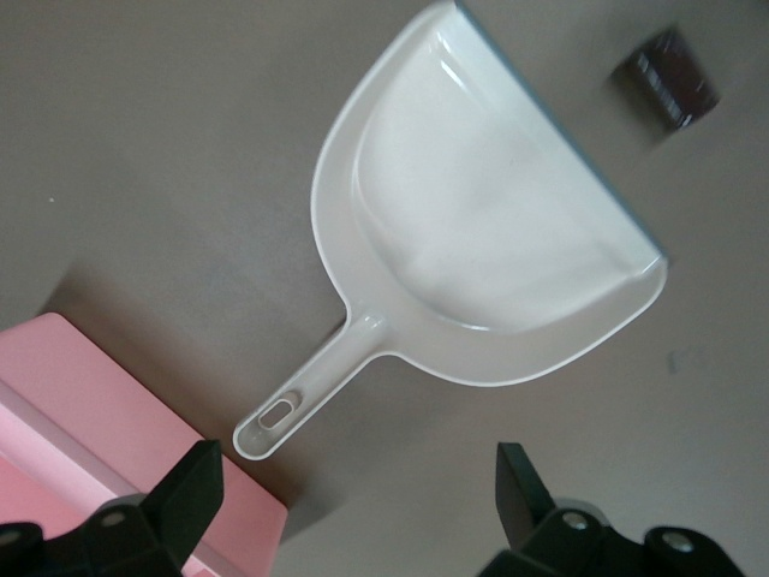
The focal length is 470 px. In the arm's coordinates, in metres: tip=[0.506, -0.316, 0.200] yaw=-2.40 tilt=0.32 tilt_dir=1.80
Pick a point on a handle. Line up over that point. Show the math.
Handle: at (266, 429)
Where the gripper would land: (416, 280)
Error right in the picture ≈ -0.098 m
Error up in the picture ≈ -0.089 m
Picture right, in the arm's axes = (cos(yaw), sin(yaw)) = (cos(-2.40), sin(-2.40)) = (-0.737, -0.675)
Picture up, in the arm's axes = (-sin(yaw), cos(yaw)) = (0.675, -0.737)
Move = error right × picture right + error up × picture up = -0.098 × (-0.737, -0.675) + (-0.089) × (0.675, -0.737) = (0.012, 0.132) m
New position = tip + move = (0.506, -0.316) + (0.012, 0.132) = (0.518, -0.184) m
Length of the move = √(0.012² + 0.132²) = 0.133 m
Lined up before moving (within 0.02 m)? 0.133 ≥ 0.02, so no
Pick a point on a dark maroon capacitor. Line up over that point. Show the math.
Dark maroon capacitor: at (663, 69)
Where the gripper would land: (416, 280)
Error right in the picture ≈ 0.145 m
Error up in the picture ≈ 0.139 m
Picture right, in the arm's axes = (cos(yaw), sin(yaw)) = (cos(-2.40), sin(-2.40)) = (-0.737, -0.675)
Picture up, in the arm's axes = (-sin(yaw), cos(yaw)) = (0.675, -0.737)
Move = error right × picture right + error up × picture up = 0.145 × (-0.737, -0.675) + 0.139 × (0.675, -0.737) = (-0.013, -0.200) m
New position = tip + move = (0.506, -0.316) + (-0.013, -0.200) = (0.493, -0.516) m
Length of the move = √((-0.013)² + (-0.200)²) = 0.200 m
Lined up before moving (within 0.02 m)? 0.200 ≥ 0.02, so no
